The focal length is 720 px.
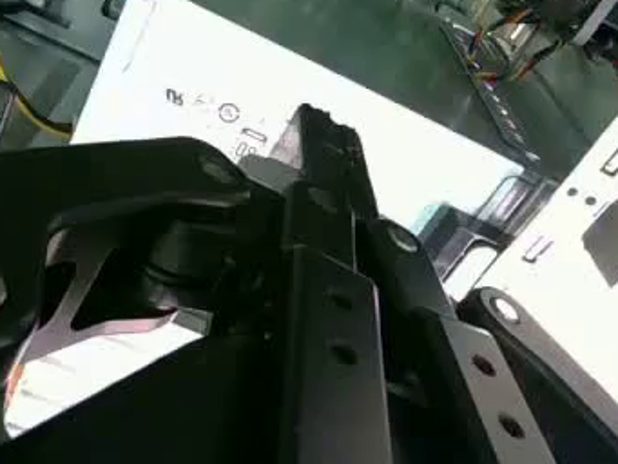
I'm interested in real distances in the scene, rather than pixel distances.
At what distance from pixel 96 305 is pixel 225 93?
0.119 meters

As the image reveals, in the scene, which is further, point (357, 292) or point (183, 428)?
point (357, 292)

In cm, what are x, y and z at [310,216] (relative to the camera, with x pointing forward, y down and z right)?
(11.4, -0.3, 0.0)

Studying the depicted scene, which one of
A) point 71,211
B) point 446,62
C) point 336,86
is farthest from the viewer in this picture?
point 446,62

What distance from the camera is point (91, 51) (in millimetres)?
360

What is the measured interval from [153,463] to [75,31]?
327 mm

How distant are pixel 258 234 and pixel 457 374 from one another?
1.53 inches

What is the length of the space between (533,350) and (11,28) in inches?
12.73

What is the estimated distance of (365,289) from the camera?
0.097 meters

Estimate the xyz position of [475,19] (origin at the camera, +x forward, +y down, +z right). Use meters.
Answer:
(0.320, -0.095, 0.074)

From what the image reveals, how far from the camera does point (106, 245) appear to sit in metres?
0.101

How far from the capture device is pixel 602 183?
0.716ft

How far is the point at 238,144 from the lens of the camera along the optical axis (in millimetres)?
225

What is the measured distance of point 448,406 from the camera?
8.7cm

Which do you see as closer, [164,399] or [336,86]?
[164,399]

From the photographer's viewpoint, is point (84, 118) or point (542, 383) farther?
point (84, 118)

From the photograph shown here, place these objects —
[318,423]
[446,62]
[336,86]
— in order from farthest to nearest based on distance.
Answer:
[446,62]
[336,86]
[318,423]

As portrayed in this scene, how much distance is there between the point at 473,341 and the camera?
9.8 centimetres

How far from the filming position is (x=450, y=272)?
9.46 inches

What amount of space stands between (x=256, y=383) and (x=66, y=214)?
3.2cm

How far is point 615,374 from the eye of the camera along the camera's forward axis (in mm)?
510

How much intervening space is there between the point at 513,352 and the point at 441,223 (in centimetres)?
13.3

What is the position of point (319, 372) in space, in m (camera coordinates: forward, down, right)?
(0.077, 0.015, 0.001)
